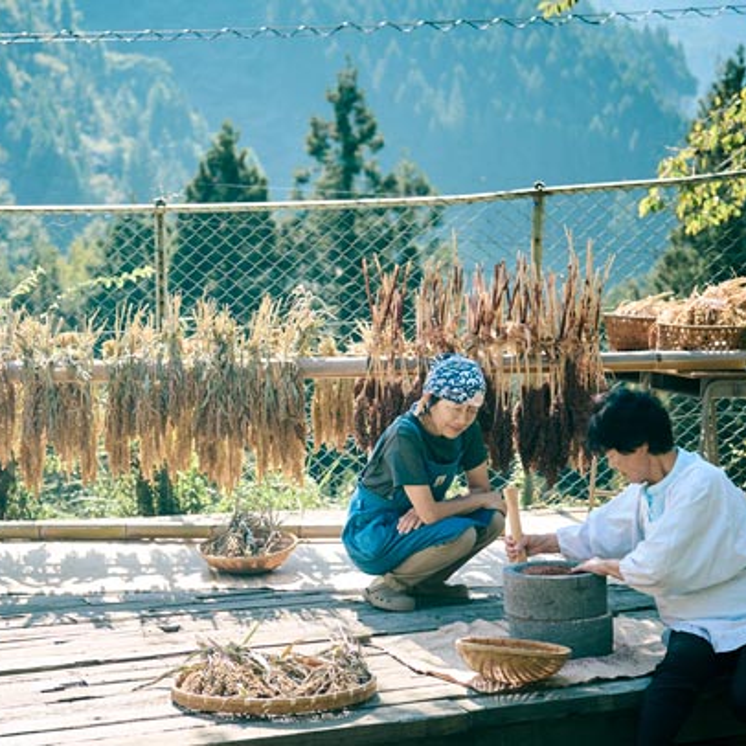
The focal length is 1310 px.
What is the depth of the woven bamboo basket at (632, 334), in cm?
589.8
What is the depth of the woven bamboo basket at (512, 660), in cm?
381.8
